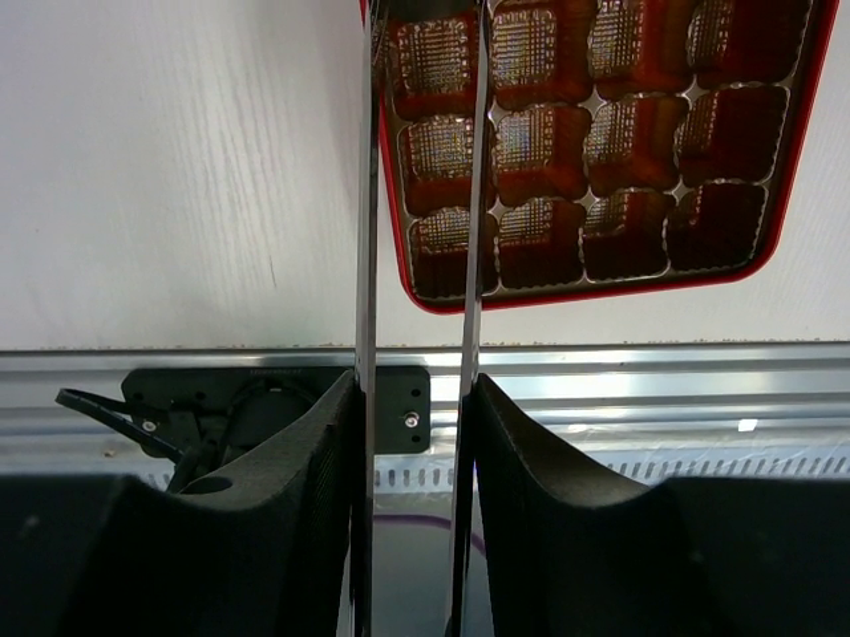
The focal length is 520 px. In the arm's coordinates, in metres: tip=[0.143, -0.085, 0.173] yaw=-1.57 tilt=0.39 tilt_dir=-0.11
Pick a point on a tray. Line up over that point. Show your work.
Tray: pixel (647, 118)
Where the gripper would land: (405, 250)
Offset right in the picture ≈ 0.119 m
Offset up in the picture ≈ 0.056 m
Picture right, in the arm's axes = (cos(yaw), sin(yaw)) = (cos(-1.57), sin(-1.57)) = (0.001, -1.000)
Picture up, in the arm's axes = (-sin(yaw), cos(yaw)) = (1.000, 0.001)
Move = offset right × picture right + offset up × picture up = 0.119 × (0.001, -1.000) + 0.056 × (1.000, 0.001) = (0.056, -0.119) m
Goal = tip + move = (0.143, -0.085) + (0.056, -0.119) = (0.199, -0.204) m
Length of the move = √(0.056² + (-0.119)²) = 0.132 m
Already lined up (within 0.02 m)? 0.132 ≥ 0.02, so no
